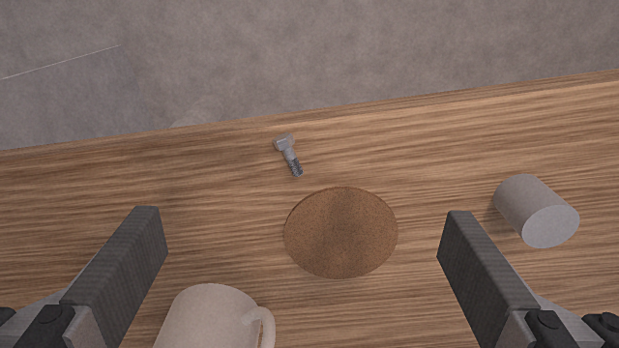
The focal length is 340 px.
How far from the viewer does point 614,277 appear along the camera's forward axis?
29.9cm

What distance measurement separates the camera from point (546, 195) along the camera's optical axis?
0.730 feet

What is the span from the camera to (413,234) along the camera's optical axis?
0.28 meters

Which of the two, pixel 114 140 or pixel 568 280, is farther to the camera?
pixel 568 280

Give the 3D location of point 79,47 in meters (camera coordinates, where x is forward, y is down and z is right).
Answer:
(1.086, -0.407, -0.740)

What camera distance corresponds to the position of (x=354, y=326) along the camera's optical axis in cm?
33.3

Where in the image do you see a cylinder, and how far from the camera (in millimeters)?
[535,211], 217 millimeters

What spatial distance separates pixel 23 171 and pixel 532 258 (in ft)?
1.36

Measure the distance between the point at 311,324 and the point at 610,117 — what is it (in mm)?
294

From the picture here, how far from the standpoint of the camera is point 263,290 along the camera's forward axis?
310 millimetres

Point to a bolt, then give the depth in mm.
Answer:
(289, 152), 232 mm

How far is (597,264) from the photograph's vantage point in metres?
0.29

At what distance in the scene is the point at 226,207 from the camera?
0.27 m

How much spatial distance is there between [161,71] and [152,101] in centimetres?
11.4

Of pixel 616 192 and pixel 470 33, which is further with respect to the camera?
pixel 470 33

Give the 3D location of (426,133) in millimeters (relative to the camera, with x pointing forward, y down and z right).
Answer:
(235, -28, 81)

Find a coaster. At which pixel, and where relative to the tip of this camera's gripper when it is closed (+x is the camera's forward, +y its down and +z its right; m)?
[340, 232], offset (0.148, 0.026, 0.028)

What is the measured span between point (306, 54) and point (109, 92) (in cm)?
60.0

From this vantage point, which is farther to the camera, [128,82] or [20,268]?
[128,82]

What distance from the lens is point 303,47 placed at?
107.9 centimetres
